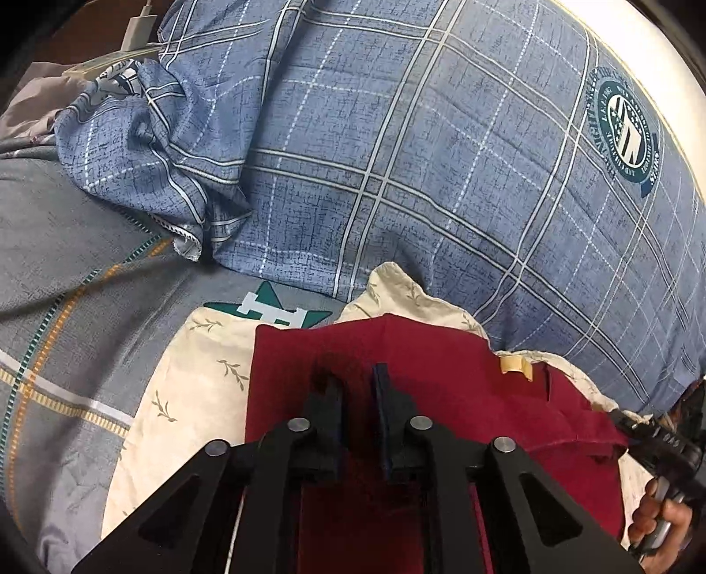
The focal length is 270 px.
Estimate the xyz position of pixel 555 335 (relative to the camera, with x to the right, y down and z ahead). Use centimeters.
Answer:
(22.2, 3.9, 24.1)

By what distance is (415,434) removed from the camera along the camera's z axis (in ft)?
0.233

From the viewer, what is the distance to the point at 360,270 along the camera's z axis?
237 mm

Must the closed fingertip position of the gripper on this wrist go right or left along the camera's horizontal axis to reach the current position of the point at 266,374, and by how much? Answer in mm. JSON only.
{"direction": "left", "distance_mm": 49}

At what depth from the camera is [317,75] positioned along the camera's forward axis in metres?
0.164

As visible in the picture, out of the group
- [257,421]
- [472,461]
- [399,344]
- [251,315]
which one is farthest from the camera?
[251,315]

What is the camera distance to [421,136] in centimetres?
17.5

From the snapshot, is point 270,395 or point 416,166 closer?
point 270,395

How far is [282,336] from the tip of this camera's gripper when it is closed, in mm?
53

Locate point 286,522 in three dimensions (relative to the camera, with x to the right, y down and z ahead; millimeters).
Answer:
(-16, 49, 44)

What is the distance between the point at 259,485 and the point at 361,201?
0.636 feet

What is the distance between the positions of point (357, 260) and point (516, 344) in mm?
193

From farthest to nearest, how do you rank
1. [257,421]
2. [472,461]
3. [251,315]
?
[251,315] → [257,421] → [472,461]

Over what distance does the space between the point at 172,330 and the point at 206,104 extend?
0.189 metres

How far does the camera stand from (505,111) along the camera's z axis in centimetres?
16.0

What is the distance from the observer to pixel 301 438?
7.0 centimetres

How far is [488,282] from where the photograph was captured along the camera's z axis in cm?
22.1

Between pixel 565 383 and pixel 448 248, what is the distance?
0.716 feet

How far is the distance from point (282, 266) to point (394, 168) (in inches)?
5.14

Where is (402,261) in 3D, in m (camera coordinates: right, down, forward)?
(0.038, -0.033, 0.219)

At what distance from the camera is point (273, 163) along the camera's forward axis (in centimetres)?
19.2

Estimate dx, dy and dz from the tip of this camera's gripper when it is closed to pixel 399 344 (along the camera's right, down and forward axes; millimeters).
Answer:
(29, -6, 47)

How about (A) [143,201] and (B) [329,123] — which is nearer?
(A) [143,201]

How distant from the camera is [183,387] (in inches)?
5.52

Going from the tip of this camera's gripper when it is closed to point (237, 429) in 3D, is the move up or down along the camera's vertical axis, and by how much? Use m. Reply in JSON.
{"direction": "down", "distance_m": 0.040}

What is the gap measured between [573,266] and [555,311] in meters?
0.051

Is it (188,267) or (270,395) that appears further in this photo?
(188,267)
